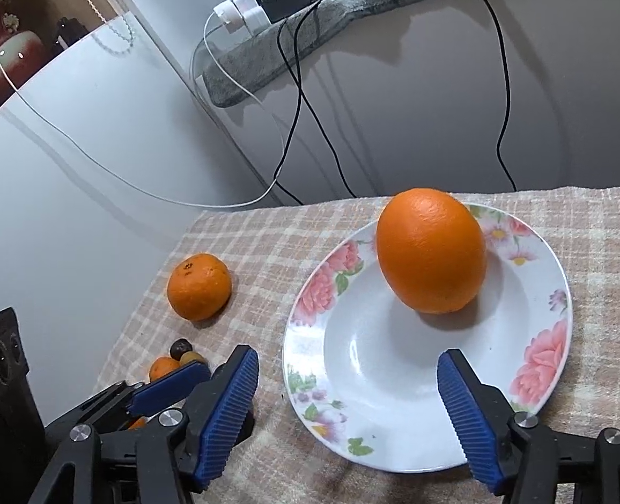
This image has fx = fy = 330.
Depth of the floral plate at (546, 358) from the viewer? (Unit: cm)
12.3 centimeters
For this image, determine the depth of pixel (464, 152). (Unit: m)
0.396 meters
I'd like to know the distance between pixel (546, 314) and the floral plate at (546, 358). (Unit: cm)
2.6 centimeters
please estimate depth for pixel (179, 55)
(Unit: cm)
49.7 centimeters
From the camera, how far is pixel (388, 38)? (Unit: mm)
321 millimeters
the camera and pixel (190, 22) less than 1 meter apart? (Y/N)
Y
